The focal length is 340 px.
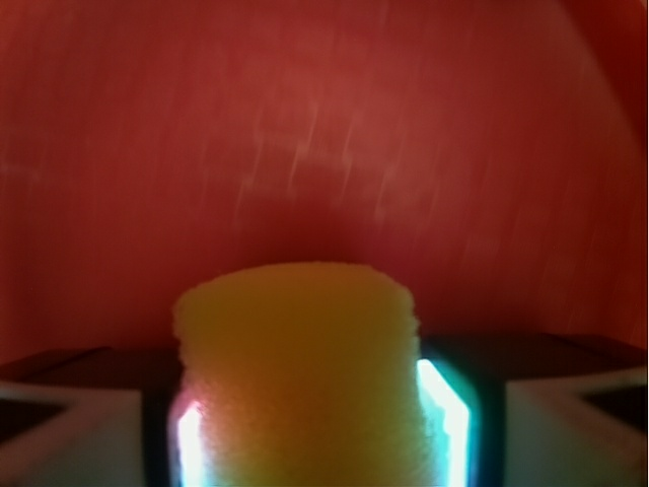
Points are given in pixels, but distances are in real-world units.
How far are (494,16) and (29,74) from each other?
0.118 meters

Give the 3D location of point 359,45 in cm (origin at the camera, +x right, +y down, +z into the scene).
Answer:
(1.2, -4.9, 7.8)

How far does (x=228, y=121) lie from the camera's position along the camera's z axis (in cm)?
7.9

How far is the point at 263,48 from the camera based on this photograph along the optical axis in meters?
0.077

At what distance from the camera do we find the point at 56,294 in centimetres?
8.1

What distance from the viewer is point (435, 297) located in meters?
0.085

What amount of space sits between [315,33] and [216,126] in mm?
32

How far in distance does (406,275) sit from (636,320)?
0.241 feet

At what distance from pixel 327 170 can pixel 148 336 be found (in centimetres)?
6.1

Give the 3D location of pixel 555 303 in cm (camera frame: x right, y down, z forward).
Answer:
(6.7, 1.5, 8.6)

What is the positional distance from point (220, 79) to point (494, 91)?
6.7 centimetres

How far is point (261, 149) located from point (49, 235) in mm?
58

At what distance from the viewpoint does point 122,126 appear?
7.8 cm

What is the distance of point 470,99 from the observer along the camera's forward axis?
8.0cm

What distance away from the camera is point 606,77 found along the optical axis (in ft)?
0.265

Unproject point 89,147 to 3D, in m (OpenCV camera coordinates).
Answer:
(-0.053, -0.024, 0.078)

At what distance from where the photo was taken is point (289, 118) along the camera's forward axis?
3.12 inches

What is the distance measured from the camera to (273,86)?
78mm
